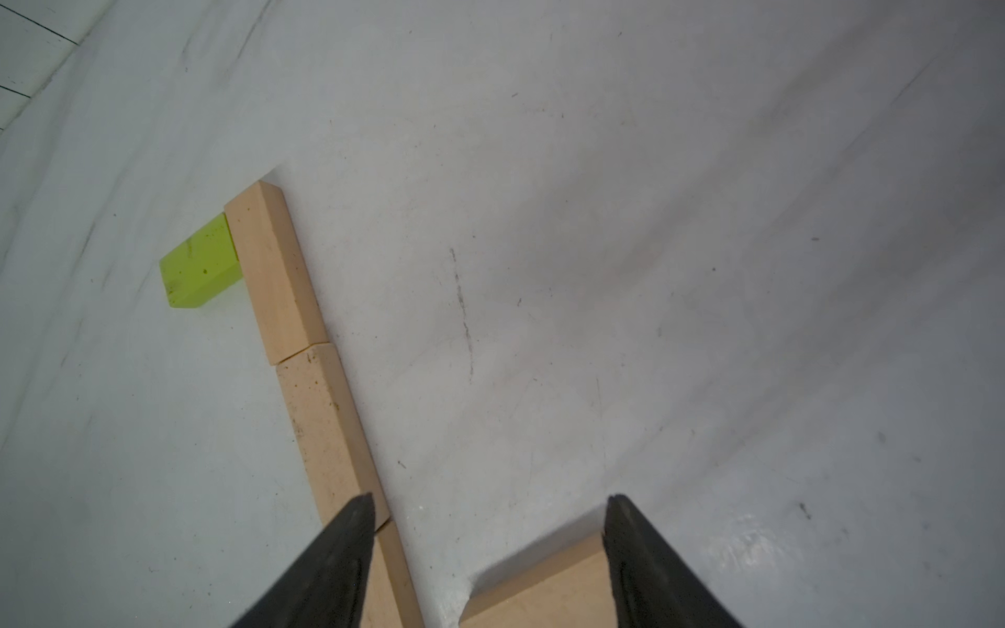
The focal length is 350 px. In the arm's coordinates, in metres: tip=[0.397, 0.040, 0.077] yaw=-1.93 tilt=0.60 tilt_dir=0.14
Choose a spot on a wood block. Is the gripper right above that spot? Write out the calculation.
Wood block: pixel (288, 315)
Where the gripper would land: (534, 446)
Error right in the picture ≈ -0.123 m
Error up in the picture ≈ 0.053 m
Picture right, in the arm's axes = (cos(yaw), sin(yaw)) = (cos(-1.93), sin(-1.93)) = (-0.352, -0.936)
Picture up, in the arm's axes = (-sin(yaw), cos(yaw)) = (0.936, -0.352)
Move = error right × picture right + error up × picture up = -0.123 × (-0.352, -0.936) + 0.053 × (0.936, -0.352) = (0.093, 0.096) m
Goal = tip + move = (0.397, 0.040) + (0.093, 0.096) = (0.490, 0.136) m
Distance to move = √(0.093² + 0.096²) = 0.134 m
Lined up (within 0.02 m)? 0.134 ≥ 0.02, so no
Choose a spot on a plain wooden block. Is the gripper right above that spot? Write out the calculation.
Plain wooden block: pixel (340, 467)
Where the gripper would land: (534, 446)
Error right in the picture ≈ -0.091 m
Error up in the picture ≈ -0.015 m
Picture right, in the arm's axes = (cos(yaw), sin(yaw)) = (cos(-1.93), sin(-1.93)) = (-0.352, -0.936)
Picture up, in the arm's axes = (-sin(yaw), cos(yaw)) = (0.936, -0.352)
Move = error right × picture right + error up × picture up = -0.091 × (-0.352, -0.936) + (-0.015) × (0.936, -0.352) = (0.018, 0.090) m
Goal = tip + move = (0.397, 0.040) + (0.018, 0.090) = (0.415, 0.130) m
Distance to move = √(0.018² + 0.090²) = 0.092 m
Lined up (within 0.02 m)? 0.092 ≥ 0.02, so no
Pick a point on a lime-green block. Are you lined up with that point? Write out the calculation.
Lime-green block: pixel (200, 267)
Where the gripper would land: (534, 446)
Error right in the picture ≈ -0.188 m
Error up in the picture ≈ 0.079 m
Picture right, in the arm's axes = (cos(yaw), sin(yaw)) = (cos(-1.93), sin(-1.93)) = (-0.352, -0.936)
Picture up, in the arm's axes = (-sin(yaw), cos(yaw)) = (0.936, -0.352)
Move = error right × picture right + error up × picture up = -0.188 × (-0.352, -0.936) + 0.079 × (0.936, -0.352) = (0.140, 0.148) m
Goal = tip + move = (0.397, 0.040) + (0.140, 0.148) = (0.537, 0.188) m
Distance to move = √(0.140² + 0.148²) = 0.204 m
Lined up (within 0.02 m)? 0.204 ≥ 0.02, so no
